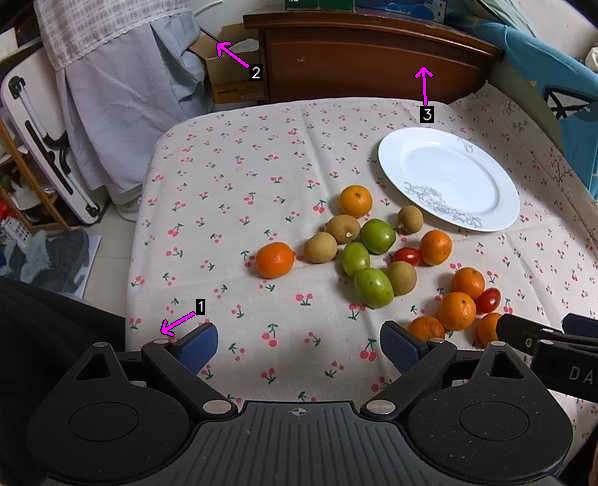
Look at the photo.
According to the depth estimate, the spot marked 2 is 62.4 cm from the camera.
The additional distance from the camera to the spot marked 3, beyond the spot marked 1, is 18.8 cm.
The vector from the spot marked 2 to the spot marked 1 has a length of 81.9 cm.
